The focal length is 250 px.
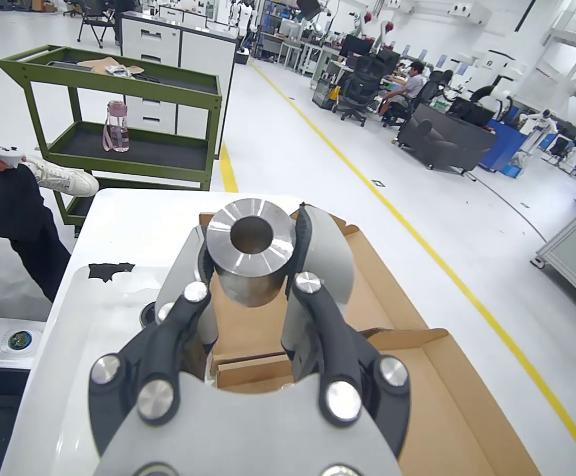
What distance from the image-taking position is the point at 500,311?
5.131 ft

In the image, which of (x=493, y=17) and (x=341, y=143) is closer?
(x=341, y=143)

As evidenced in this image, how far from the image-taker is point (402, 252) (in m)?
1.713

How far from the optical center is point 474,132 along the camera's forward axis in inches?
107.11

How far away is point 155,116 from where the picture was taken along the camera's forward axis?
1.675 meters

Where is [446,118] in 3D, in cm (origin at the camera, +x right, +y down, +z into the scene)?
(172.7, -130.3, 274.8)

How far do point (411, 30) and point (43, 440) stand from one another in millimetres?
7471

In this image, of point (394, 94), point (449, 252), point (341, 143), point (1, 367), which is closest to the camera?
point (1, 367)

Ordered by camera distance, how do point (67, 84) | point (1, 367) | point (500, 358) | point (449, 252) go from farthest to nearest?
point (449, 252) → point (500, 358) → point (67, 84) → point (1, 367)

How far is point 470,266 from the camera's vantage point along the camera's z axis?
71.46 inches

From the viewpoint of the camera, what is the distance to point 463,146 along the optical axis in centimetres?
282.3

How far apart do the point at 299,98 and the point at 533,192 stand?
139.72 inches

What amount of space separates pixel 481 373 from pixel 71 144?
211.7cm

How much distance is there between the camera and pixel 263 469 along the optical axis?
4.9cm

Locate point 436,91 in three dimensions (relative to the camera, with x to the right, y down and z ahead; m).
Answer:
(1.964, -1.937, 3.287)

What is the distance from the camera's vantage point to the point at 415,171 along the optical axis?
2.848m

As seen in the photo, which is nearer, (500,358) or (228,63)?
(500,358)

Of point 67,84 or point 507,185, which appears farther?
point 507,185

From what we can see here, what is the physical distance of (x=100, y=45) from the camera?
2991 millimetres

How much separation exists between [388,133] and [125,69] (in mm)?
3630

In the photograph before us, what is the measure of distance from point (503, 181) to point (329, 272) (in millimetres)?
4497

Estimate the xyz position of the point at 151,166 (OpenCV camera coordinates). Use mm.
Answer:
(-550, -288, 940)

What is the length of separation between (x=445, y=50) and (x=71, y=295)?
6.898m
